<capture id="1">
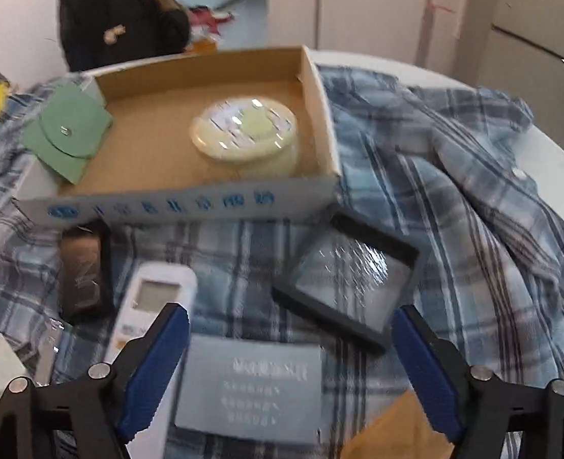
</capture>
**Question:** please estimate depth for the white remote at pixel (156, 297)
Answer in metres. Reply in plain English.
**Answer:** The white remote at pixel (156, 297) sits about 0.155 meters away.

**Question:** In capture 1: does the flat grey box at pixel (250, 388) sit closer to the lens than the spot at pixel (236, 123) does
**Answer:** Yes

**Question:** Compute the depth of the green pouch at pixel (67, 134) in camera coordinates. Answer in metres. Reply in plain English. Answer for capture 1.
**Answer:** Depth: 0.222 meters.

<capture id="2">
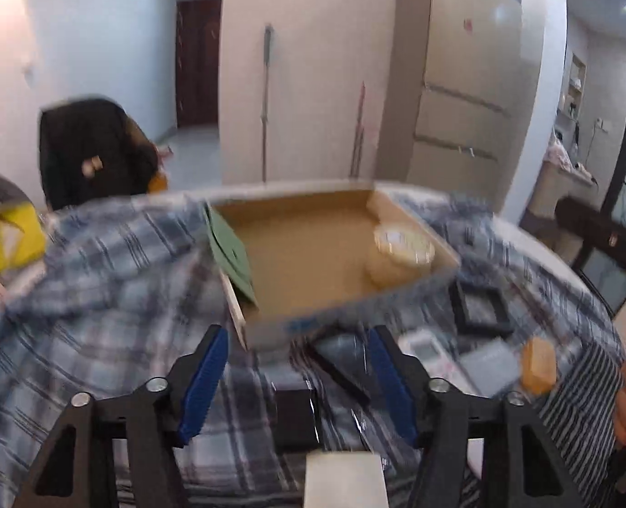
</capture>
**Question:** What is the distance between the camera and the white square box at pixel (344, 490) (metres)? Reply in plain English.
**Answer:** Around 0.111 meters.

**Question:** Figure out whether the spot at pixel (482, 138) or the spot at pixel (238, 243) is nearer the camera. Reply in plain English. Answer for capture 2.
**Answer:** Should be the spot at pixel (238, 243).

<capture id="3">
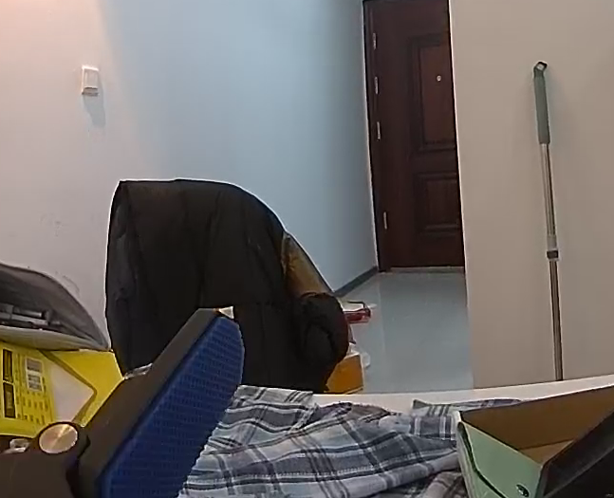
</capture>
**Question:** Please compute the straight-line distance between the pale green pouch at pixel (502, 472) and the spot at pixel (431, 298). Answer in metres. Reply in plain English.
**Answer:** My estimate is 3.507 meters.

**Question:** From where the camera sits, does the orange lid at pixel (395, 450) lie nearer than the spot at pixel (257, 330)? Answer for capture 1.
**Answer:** Yes

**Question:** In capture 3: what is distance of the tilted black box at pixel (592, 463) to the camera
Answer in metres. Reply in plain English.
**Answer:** It's 0.268 meters away.

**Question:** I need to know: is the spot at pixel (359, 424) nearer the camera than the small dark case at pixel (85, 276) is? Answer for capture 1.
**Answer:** Yes

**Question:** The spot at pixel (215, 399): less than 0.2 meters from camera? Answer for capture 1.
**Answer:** Yes

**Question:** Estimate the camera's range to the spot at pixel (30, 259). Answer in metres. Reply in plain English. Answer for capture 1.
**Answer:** That's 0.171 meters.

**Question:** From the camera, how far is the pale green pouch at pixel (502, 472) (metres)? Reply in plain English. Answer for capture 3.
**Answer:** 0.305 meters, roughly.

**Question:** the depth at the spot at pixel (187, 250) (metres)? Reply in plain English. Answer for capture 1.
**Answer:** Estimated at 0.185 meters.

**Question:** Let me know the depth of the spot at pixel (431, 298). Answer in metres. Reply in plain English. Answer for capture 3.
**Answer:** About 3.737 meters from the camera.

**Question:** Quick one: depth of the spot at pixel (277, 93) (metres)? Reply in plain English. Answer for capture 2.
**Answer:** Approximately 1.344 meters.

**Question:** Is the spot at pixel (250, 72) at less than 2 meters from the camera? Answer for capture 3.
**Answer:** No

